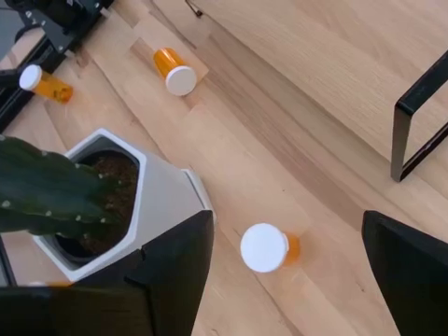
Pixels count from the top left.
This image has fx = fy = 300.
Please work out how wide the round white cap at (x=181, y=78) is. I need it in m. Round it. Around 0.05 m across.
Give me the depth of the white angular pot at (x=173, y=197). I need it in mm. Looks like 311 mm.
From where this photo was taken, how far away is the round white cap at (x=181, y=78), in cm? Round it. Maybe 44 cm.
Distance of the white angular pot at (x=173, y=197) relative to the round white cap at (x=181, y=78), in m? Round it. It's about 0.20 m.
